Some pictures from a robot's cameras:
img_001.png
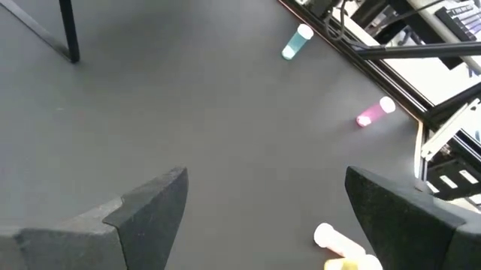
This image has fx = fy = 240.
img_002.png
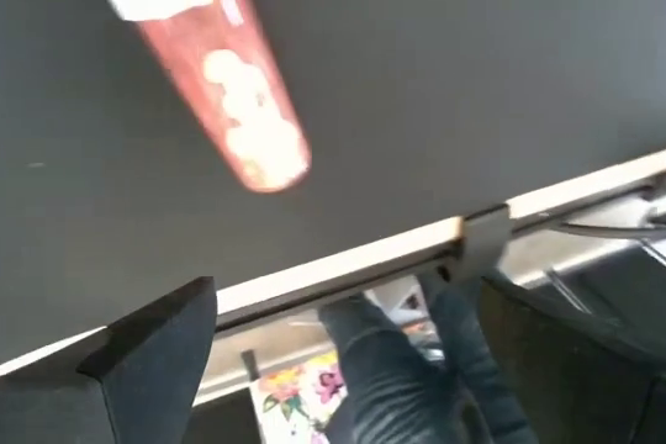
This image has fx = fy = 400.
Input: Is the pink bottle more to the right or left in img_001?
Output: Right
